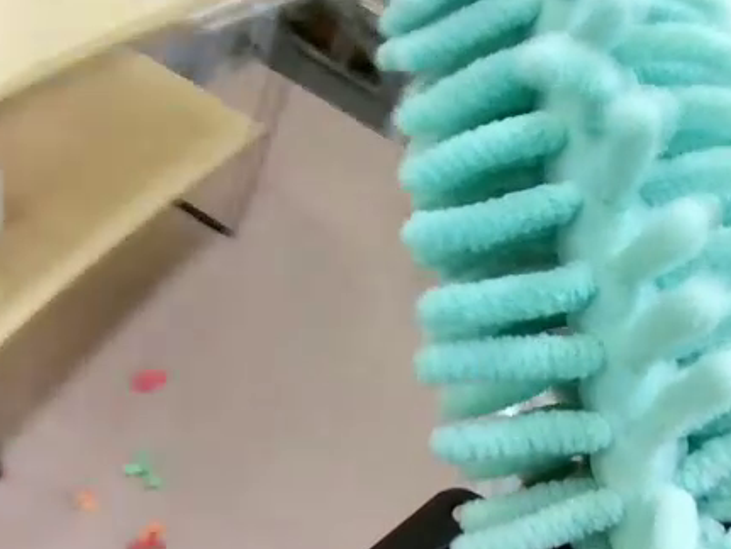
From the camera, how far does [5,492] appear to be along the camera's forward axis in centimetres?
43.8

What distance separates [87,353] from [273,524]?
0.263m

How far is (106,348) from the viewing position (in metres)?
0.623

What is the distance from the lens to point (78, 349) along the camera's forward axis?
59.9cm

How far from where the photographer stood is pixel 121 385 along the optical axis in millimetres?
597

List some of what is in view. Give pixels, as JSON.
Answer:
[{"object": "teal microfibre duster", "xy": [597, 231]}]

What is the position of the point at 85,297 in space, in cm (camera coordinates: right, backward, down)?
(-31.9, -64.9, 2.5)

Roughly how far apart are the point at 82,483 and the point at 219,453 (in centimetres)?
15.6

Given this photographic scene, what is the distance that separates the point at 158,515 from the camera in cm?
51.1

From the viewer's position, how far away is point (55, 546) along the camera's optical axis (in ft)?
1.412

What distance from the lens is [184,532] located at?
0.513 m

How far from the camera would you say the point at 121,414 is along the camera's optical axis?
57.3 cm

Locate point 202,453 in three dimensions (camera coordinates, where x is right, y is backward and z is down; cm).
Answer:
(-16.8, -59.6, 18.3)

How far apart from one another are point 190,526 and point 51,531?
0.133 m
